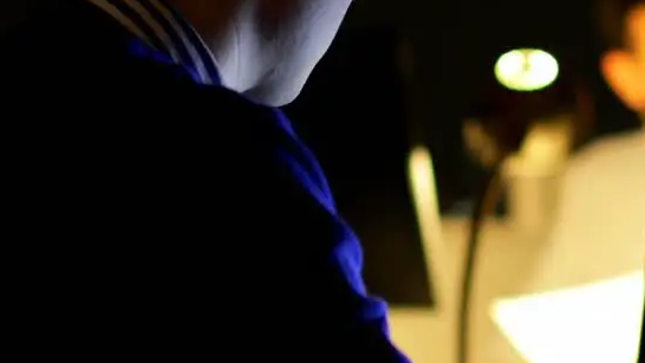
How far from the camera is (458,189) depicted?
4783 mm

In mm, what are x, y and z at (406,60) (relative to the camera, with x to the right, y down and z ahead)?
(105, -149, 1882)

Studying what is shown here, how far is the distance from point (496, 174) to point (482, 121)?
81mm

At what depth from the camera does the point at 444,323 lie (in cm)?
242

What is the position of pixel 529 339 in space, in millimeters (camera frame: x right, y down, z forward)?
(265, 203, 1928)

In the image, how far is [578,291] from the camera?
1892mm

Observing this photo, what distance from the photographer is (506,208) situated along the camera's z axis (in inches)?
128

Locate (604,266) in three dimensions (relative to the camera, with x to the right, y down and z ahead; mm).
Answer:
(536, 162, 2860)

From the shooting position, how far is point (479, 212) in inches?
84.2

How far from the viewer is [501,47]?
4.73m

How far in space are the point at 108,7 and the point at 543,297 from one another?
1.04 metres

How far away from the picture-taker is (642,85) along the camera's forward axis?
2752 millimetres

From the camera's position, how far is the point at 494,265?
275 cm

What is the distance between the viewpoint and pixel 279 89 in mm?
1121
